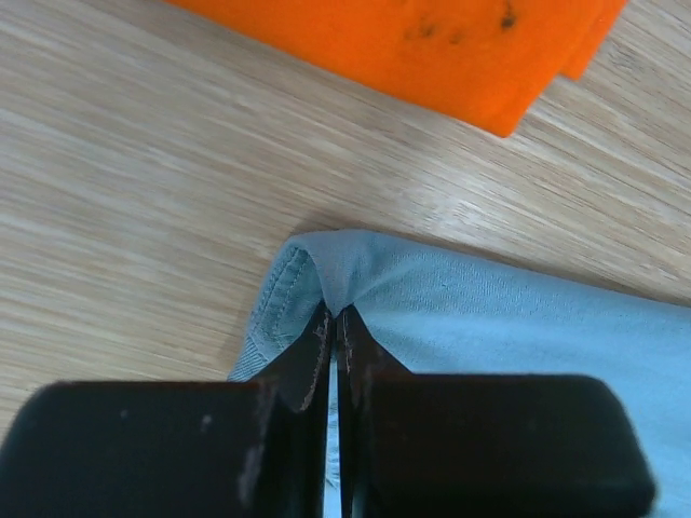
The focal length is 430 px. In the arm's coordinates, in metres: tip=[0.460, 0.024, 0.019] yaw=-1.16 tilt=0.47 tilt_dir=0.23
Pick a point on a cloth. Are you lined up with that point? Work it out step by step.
Cloth: at (449, 312)
Going straight down, the gripper lands at: (336, 308)
Gap right in the image: about 0.042 m
Gap up in the image: about -0.002 m
Image right, in the arm's axes = (cos(yaw), sin(yaw)) = (cos(-1.16), sin(-1.16)) = (0.399, -0.917)
Image up, in the arm's axes = (-sin(yaw), cos(yaw)) = (0.917, 0.399)
Move = gap right * image right + gap up * image up = 0.042 * (0.399, -0.917) + (-0.002) * (0.917, 0.399) = (0.015, -0.039) m
New position = tip + move = (0.460, 0.024) + (0.015, -0.039) = (0.475, -0.015) m
Length of the move = sqrt(0.015^2 + (-0.039)^2) = 0.042 m
Lined up (within 0.02 m)? 0.042 >= 0.02, so no
